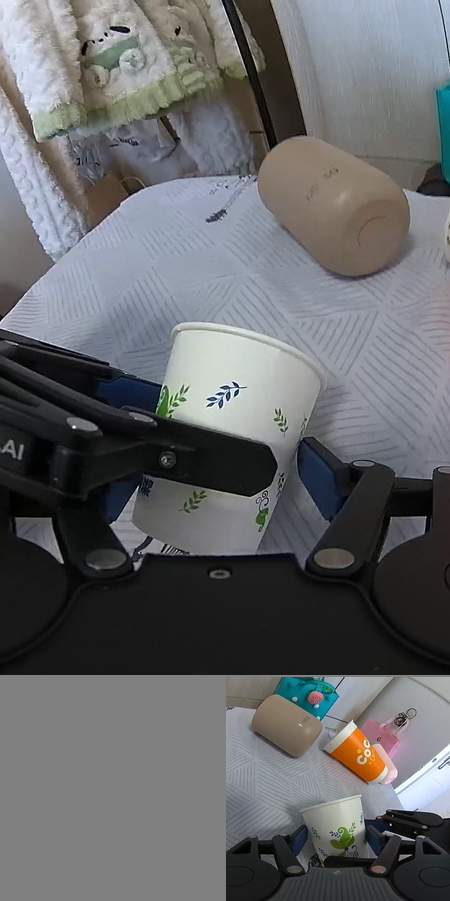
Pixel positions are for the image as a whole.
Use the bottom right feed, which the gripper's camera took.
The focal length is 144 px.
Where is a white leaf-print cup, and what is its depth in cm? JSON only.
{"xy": [335, 827], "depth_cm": 11.9}
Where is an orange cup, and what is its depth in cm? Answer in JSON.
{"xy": [359, 756], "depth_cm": 27.3}
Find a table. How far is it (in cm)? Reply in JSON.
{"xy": [237, 783], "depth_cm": 15.0}
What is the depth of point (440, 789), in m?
1.175
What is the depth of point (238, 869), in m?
0.051
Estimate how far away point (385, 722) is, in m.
0.827
